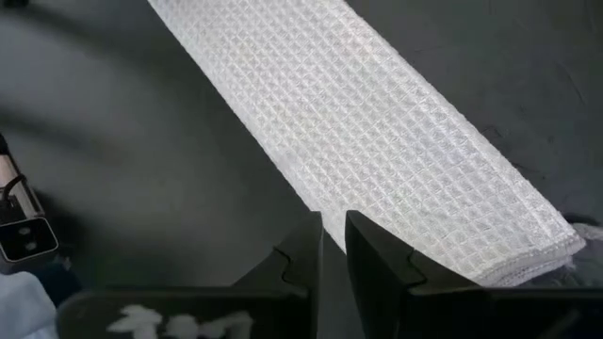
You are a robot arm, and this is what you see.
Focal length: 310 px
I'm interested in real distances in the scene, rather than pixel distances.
- direct distance the point at <484, 205>–the point at <277, 214>: 13 centimetres
- distance camera to the point at <214, 218>: 24 centimetres
- camera depth of the point at <508, 66>: 15 centimetres
- distant one of the point at <277, 214>, the point at <463, 169>: the point at <277, 214>
